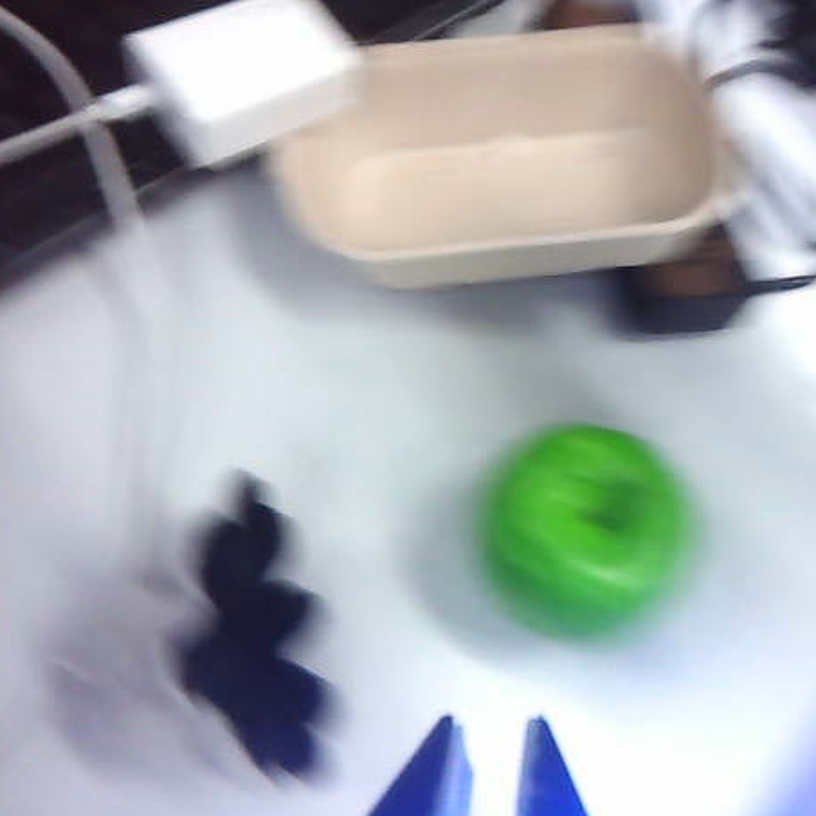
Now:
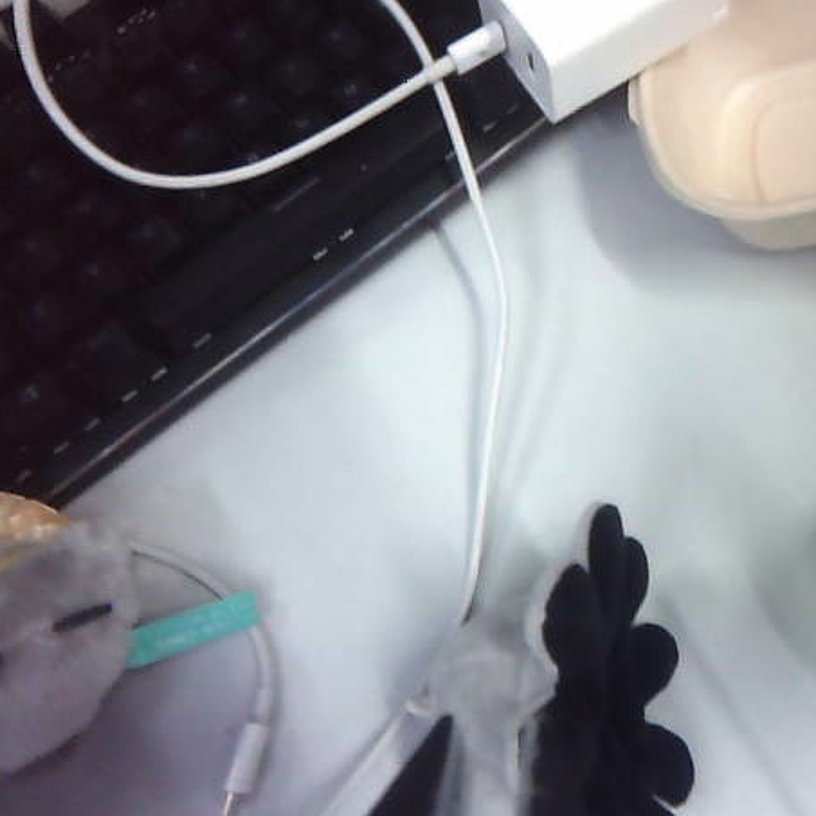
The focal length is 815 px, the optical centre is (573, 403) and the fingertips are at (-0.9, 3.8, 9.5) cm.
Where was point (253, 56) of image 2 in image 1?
out of view
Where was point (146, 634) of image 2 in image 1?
out of view
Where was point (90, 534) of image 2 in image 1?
out of view
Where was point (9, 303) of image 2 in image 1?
out of view
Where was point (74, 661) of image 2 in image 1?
out of view
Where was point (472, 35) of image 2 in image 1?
[126, 89]
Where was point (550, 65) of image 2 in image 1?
[205, 119]
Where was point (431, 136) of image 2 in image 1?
[84, 168]
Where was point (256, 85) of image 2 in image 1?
out of view
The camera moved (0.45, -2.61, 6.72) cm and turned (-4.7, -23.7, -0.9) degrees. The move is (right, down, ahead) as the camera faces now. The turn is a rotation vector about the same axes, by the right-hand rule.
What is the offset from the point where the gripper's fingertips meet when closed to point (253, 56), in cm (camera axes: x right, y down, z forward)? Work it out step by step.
Same point in image 1: out of view, so can't triangulate
Depth ≈ 26.3 cm
Right of the camera = (x − centre x) × depth ÷ focal length = (253 − 573) × 26.3 ÷ 815 = -10.3 cm
Down from the camera = (y − centre y) × depth ÷ focal length = (56 − 403) × 26.3 ÷ 815 = -11.2 cm
Offset = (right, down, depth) − fingertips = (-10.3, -11.2, 26.3) − (-0.9, 3.8, 9.5) = (-9.4, -15.0, 16.8) cm
Between the fingers? no
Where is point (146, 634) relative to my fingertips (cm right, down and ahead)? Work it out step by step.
Same point in image 1: out of view, so can't triangulate
Depth ≈ 22.2 cm
Right of the camera ≈ -11.5 cm
Down from the camera ≈ 6.2 cm
Offset = (right, down, depth) − fingertips = (-11.5, 6.2, 22.2) − (-0.9, 3.8, 9.5) = (-10.6, 2.4, 12.7) cm
Between the fingers? no
